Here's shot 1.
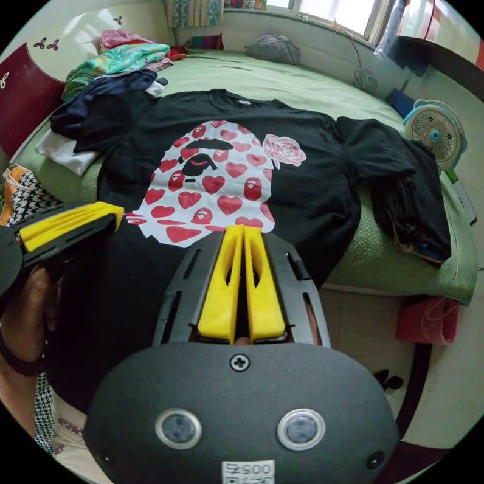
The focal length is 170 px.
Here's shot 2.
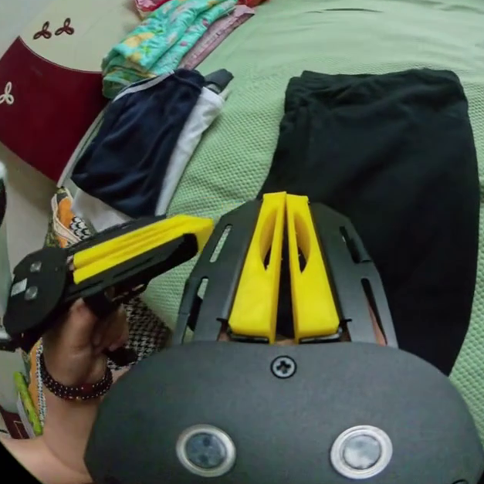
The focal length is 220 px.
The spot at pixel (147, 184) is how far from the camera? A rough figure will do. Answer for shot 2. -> 358 millimetres
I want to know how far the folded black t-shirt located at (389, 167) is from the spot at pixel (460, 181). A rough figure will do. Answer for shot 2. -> 82 millimetres
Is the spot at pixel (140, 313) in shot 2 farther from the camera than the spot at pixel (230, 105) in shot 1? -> yep
